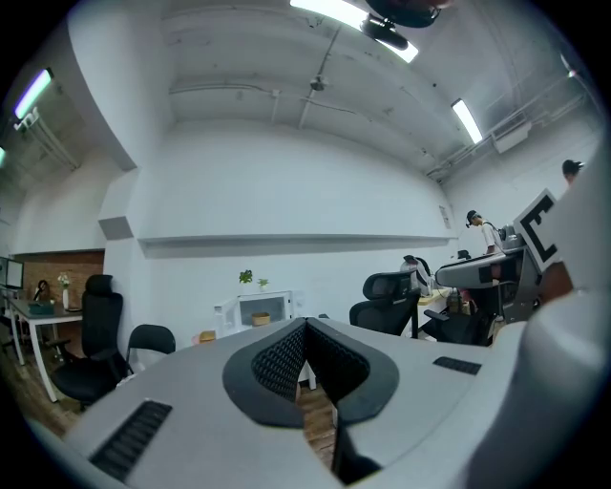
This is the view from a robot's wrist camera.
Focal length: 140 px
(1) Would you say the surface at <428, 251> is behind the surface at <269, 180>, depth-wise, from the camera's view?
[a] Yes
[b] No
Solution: [a] Yes
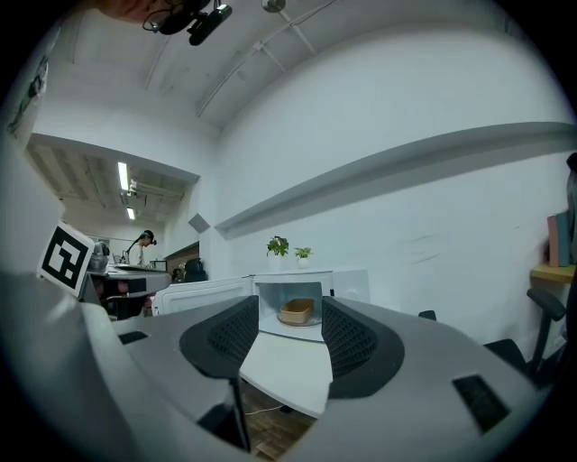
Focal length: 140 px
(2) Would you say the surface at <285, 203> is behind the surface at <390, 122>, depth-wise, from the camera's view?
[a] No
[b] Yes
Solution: [b] Yes
